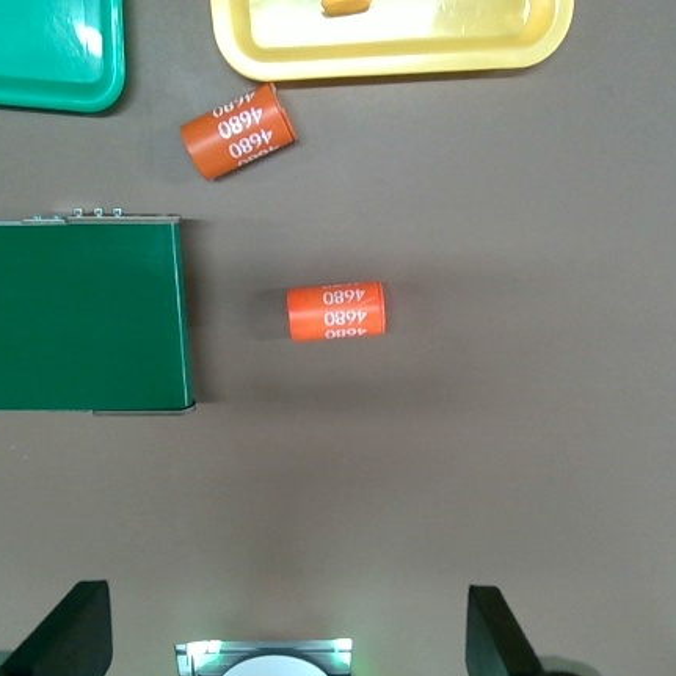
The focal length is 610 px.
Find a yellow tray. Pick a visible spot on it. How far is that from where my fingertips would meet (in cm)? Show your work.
Where the fingertips would meet: pixel (294, 599), depth ≈ 16.4 cm
Yellow tray: pixel (276, 39), depth ≈ 46.4 cm
Forward = object depth − fingertip depth = 46.4 − 16.4 = 30.0 cm
Right of the fingertips ≈ -3.4 cm
Down from the fingertips ≈ -32.1 cm
Total distance = √(forward² + right² + down²) = √(30.0² + (-3.4)² + (-32.1)²) = 44.1 cm
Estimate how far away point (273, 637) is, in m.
0.677
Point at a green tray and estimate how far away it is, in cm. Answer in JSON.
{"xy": [22, 54], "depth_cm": 46.2}
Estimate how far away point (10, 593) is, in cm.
64.6
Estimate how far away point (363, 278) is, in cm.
53.4
